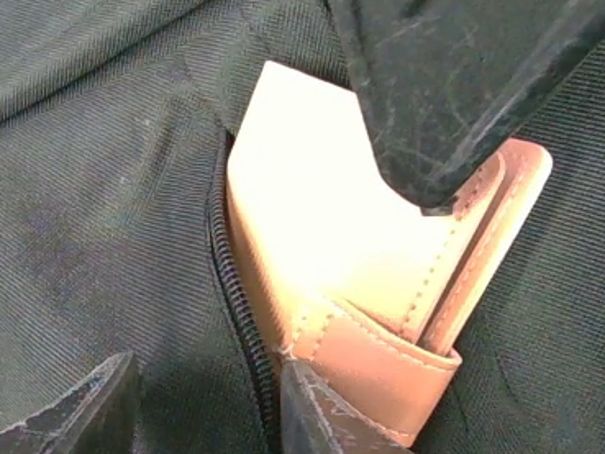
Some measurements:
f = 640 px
<question>Where along the depth axis is the flat tan leather pouch @ (350, 227), counting from the camera?</question>
<answer>About 15 cm.</answer>
<question>Can you estimate how far the flat tan leather pouch @ (350, 227) is from the surface at (451, 335)?</question>
<answer>About 3 cm.</answer>
<question>How far off is the surface at (579, 159) from whoever took this picture?</question>
<answer>About 16 cm.</answer>
<question>If I'm looking through this camera, how far away is the surface at (122, 204)?</question>
<answer>About 18 cm.</answer>
<question>How much farther from the viewer is the surface at (191, 115) than the surface at (451, 335)?</question>
<answer>About 4 cm.</answer>
<question>Work out how far the surface at (573, 281) is from the camera's viewpoint.</question>
<answer>About 15 cm.</answer>
<question>Has the surface at (51, 420) got more than 4.4 cm of space between it and the camera? Reply YES or NO.</question>
<answer>YES.</answer>
<question>Estimate how far from the lens the surface at (386, 143) is.</question>
<answer>About 11 cm.</answer>
